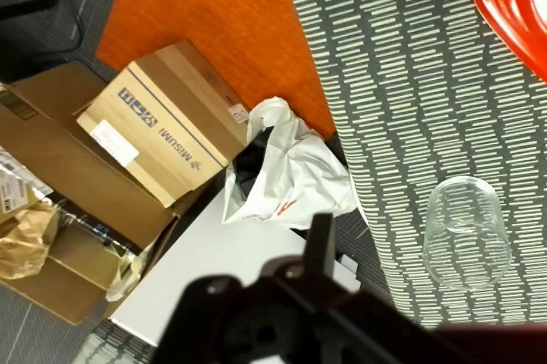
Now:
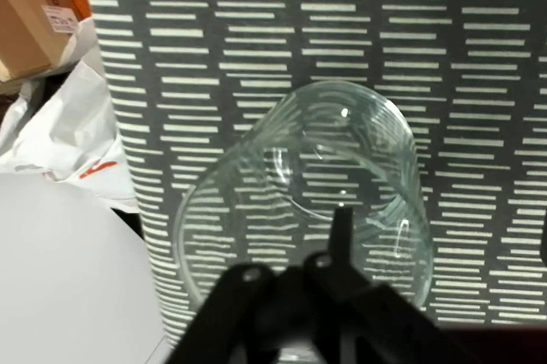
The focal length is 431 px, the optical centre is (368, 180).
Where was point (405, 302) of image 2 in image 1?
on the gripper
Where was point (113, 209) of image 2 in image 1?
[290, 229]
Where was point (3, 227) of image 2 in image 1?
[241, 255]
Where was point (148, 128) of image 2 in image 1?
[378, 209]
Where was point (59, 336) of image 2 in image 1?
hidden
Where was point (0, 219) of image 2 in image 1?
[238, 250]
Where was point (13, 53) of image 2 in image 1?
[226, 147]
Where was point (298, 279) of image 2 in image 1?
on the gripper
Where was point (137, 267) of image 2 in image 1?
hidden
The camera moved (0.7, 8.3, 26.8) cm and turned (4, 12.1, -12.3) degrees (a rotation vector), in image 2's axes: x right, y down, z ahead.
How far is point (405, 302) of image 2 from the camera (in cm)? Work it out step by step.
Match in image 1: it moves with the camera, so can't triangulate
Depth ~ 9.5 cm
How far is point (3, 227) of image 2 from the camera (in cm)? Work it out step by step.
Match in image 1: (241, 255)
Lens distortion: small
With the camera's turn undone = (241, 255) rotated by (-4, -12.1, 12.3) degrees = (113, 252)
Disparity in x = 113 - 3 = 110 px
Pixels from centre = 113 - 368 = -255 px
Depth = (focal length * move right - pixels from centre * move ahead) / disparity = (431 * 0.7 - (-255) * 26.8) / 110 = (301.7 - (-6834)) / 110 = 7135.7 / 110 = 64.9 cm
